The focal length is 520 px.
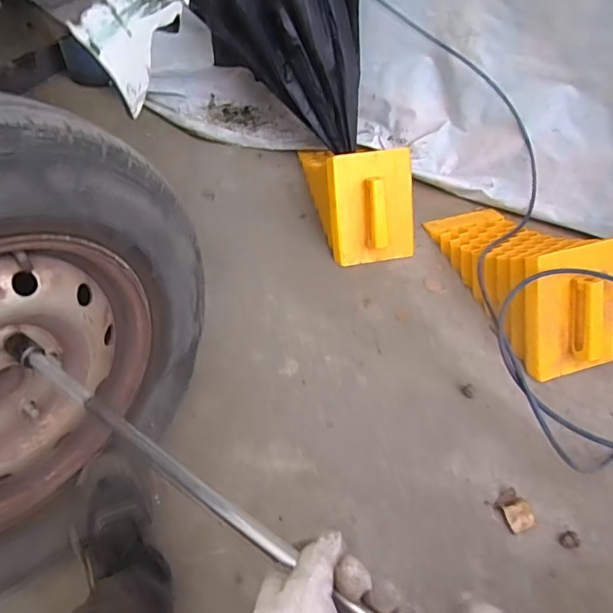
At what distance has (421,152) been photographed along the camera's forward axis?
4.557 ft

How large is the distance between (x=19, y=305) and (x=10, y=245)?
0.232 ft

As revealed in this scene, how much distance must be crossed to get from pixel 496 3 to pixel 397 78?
311 mm

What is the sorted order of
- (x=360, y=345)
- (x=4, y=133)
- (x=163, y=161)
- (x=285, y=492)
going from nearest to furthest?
(x=4, y=133), (x=285, y=492), (x=360, y=345), (x=163, y=161)

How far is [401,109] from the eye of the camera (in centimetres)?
138.3

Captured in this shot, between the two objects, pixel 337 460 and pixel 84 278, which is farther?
pixel 337 460

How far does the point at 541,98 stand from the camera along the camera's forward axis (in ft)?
3.998

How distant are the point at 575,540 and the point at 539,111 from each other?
0.929 m

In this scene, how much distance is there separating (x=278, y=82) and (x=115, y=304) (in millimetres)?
783

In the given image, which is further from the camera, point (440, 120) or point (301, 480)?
point (440, 120)

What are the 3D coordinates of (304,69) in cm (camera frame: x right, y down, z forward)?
(-0.6, -56.4, 119.0)

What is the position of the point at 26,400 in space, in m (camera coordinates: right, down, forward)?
(-0.349, 0.116, 0.646)

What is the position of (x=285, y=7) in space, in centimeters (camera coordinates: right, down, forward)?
(-4.8, -67.1, 111.3)

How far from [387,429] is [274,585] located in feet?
1.990

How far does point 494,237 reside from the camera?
1.189 meters

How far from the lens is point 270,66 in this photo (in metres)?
1.211

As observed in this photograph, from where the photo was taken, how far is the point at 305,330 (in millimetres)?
1055

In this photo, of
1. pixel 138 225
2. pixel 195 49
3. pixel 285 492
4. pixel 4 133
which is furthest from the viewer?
pixel 195 49

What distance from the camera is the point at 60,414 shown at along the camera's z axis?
2.239 ft

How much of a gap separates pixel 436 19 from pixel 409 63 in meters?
0.125

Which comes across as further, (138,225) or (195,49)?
(195,49)

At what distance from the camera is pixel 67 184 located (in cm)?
52.4

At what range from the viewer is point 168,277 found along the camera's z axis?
713mm
